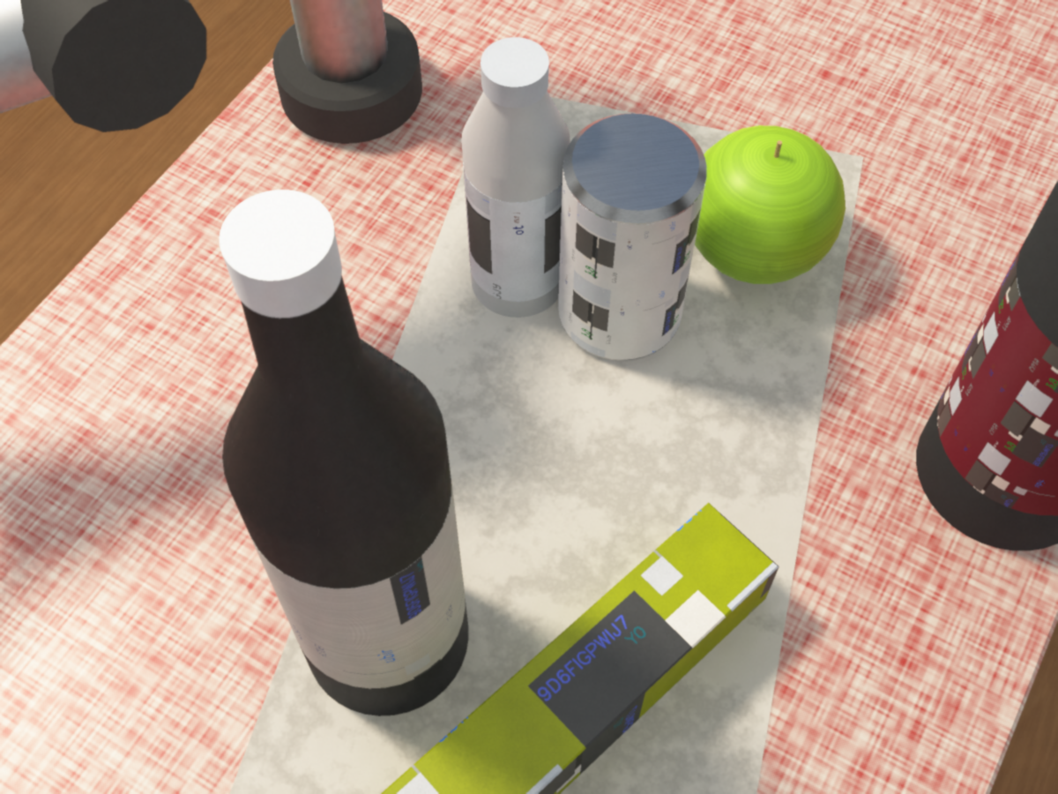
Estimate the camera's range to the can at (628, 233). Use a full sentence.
The photo places the can at (628, 233) at a depth of 57.5 cm.
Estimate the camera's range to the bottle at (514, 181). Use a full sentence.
The photo places the bottle at (514, 181) at a depth of 59.0 cm.
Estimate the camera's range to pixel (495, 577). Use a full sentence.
The photo places pixel (495, 577) at a depth of 60.9 cm.
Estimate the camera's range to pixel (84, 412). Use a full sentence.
The photo places pixel (84, 412) at a depth of 65.7 cm.
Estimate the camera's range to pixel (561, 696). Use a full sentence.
The photo places pixel (561, 696) at a depth of 53.9 cm.
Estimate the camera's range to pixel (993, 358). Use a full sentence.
The photo places pixel (993, 358) at a depth of 53.5 cm.
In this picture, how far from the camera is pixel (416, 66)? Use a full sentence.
Seen from the camera, pixel (416, 66) lies at a depth of 73.9 cm.
